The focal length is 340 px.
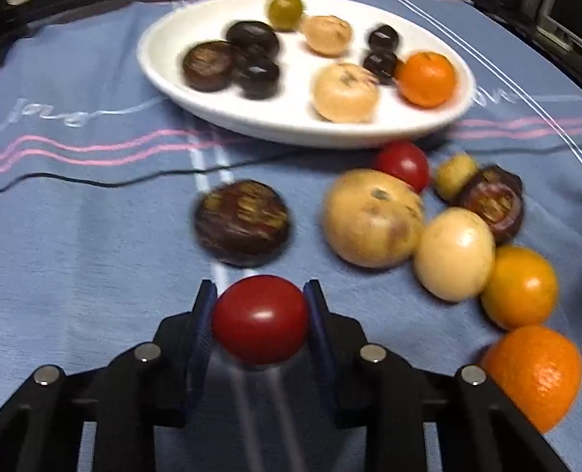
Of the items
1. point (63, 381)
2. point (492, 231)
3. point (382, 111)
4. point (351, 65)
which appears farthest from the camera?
point (382, 111)

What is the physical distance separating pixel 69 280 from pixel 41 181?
2.74 inches

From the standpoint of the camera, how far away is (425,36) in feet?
0.855

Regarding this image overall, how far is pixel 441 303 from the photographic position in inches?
5.54

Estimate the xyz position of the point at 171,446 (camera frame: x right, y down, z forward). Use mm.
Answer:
(-39, 75, 96)

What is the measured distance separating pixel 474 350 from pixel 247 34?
231 mm

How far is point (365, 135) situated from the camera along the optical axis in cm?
15.4

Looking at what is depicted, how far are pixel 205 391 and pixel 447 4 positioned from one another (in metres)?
0.590

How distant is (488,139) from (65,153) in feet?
0.955

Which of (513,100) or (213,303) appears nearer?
(213,303)

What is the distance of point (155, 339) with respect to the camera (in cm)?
8.6

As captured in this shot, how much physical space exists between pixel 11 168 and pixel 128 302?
0.412 ft

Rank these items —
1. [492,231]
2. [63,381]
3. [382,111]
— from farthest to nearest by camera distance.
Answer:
[382,111]
[492,231]
[63,381]

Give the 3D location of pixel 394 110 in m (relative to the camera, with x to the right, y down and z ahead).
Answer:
(0.073, -0.084, 0.215)

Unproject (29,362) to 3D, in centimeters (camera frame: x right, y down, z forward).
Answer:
(-10.5, 5.6, 10.2)

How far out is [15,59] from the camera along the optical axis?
25.2 cm

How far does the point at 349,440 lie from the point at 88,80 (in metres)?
0.295

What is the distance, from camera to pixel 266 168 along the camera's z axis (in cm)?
18.1

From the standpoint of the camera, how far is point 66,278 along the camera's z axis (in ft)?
0.414

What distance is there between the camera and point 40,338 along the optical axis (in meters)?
0.109

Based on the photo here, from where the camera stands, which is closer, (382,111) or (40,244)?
(40,244)

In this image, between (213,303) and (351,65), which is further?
(351,65)

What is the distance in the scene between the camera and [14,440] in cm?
4.4
